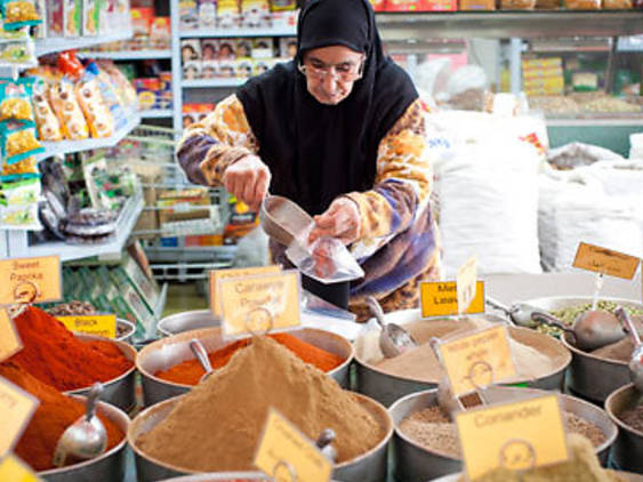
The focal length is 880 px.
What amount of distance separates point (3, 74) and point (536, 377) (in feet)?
7.06

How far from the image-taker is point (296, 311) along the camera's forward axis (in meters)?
1.28

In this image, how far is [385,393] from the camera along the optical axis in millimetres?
1301

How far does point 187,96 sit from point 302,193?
3211 millimetres

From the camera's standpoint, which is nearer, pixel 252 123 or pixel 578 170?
pixel 252 123

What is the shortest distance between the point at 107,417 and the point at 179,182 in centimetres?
321

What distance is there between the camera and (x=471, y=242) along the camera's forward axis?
3.19 m

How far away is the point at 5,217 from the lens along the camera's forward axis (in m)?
2.87

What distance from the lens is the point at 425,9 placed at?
3736 mm

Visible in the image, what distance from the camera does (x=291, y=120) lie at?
1974 millimetres

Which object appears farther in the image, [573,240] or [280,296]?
[573,240]

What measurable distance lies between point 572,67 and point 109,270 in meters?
2.32

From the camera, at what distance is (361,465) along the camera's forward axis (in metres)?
1.01

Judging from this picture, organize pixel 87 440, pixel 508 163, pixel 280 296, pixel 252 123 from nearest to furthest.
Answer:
pixel 87 440 → pixel 280 296 → pixel 252 123 → pixel 508 163

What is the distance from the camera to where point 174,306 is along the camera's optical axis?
459 cm

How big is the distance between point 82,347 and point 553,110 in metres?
3.20

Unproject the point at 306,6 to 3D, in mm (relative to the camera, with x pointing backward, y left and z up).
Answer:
(-1833, 31, 490)

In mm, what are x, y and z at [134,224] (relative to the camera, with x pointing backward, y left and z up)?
(-4182, 898, 79)

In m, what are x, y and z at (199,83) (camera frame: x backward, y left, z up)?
(-4.85, 0.68, 0.87)

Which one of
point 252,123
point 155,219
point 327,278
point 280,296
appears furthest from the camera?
point 155,219

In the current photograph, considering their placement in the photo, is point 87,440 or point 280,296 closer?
point 87,440

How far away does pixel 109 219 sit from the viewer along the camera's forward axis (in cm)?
323

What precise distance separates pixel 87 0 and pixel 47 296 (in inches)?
82.3
